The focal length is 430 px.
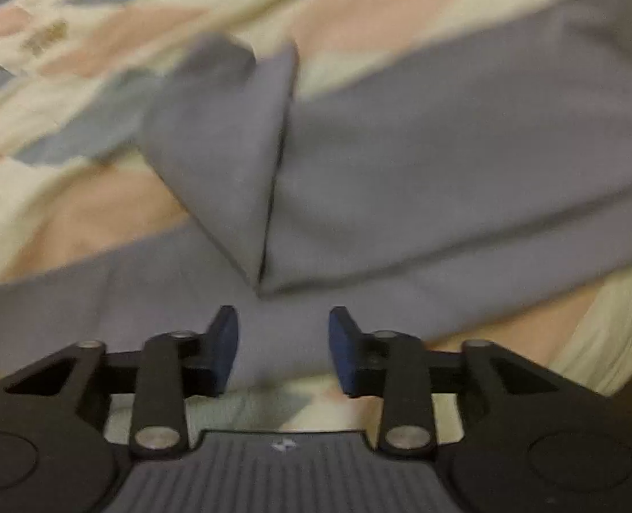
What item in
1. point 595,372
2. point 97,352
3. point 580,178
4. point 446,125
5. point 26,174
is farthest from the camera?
point 26,174

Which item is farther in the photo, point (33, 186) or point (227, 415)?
point (33, 186)

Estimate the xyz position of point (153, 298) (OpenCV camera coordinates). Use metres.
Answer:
(-0.103, 0.028, 0.259)

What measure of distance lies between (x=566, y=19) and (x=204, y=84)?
0.314 meters

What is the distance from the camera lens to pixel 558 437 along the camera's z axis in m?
0.058

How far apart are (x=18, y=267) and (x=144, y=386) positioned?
0.279 meters

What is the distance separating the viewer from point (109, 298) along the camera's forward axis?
0.262 metres

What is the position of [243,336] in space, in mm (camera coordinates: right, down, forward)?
(-40, 45, 236)

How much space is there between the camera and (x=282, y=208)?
0.266m

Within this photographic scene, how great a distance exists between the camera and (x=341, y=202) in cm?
25.7

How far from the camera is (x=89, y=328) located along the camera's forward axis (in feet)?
0.843

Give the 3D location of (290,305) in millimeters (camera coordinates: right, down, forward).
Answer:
(-14, 27, 238)

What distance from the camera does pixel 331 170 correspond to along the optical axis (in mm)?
269

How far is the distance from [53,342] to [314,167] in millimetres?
220

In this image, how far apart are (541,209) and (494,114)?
75 millimetres

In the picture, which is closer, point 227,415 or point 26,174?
point 227,415

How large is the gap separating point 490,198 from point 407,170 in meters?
0.055

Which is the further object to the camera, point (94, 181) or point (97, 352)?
point (94, 181)

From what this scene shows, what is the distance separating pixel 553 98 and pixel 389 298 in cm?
18.0

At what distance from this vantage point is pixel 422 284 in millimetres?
221

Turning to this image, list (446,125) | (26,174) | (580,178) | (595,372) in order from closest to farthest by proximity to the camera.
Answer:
(595,372) → (580,178) → (446,125) → (26,174)

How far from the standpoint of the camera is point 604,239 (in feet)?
0.657

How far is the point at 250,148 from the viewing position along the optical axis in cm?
28.2
